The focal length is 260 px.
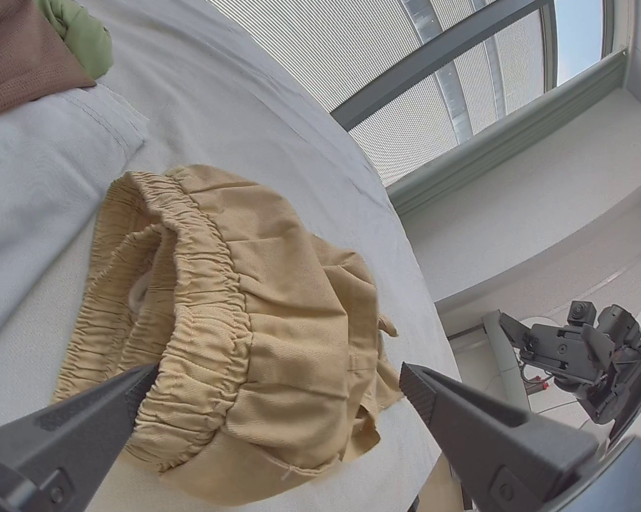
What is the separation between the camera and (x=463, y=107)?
145.2cm

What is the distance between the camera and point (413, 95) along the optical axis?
1.320 metres

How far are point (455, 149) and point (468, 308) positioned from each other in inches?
57.77

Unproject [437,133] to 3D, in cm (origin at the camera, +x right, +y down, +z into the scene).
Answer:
(83.3, -82.8, 160.9)

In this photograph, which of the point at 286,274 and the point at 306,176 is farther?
the point at 306,176

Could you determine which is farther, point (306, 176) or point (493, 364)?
point (493, 364)

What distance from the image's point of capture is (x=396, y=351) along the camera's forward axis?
0.476 m

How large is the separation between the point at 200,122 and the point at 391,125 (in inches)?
59.32

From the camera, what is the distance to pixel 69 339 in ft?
0.309

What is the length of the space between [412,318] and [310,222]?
16.84 inches

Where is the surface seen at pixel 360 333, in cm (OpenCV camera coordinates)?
(3.4, 6.4, 20.9)

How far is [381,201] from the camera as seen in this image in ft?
3.667

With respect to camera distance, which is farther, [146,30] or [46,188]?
[146,30]

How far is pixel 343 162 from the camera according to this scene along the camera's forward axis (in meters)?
0.844

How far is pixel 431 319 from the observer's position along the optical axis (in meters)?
0.904

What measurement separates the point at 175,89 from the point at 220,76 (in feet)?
0.535

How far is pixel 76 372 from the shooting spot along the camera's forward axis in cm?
8.3

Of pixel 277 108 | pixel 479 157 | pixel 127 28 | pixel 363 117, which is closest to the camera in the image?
pixel 127 28

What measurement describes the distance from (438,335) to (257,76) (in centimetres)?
105.0

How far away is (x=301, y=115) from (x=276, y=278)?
27.95 inches

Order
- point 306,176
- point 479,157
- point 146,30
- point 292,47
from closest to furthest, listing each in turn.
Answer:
point 146,30
point 306,176
point 292,47
point 479,157

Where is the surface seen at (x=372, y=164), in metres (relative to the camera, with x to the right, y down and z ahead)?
(0.346, -0.586, 1.604)

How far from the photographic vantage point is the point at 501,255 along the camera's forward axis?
178.3 cm
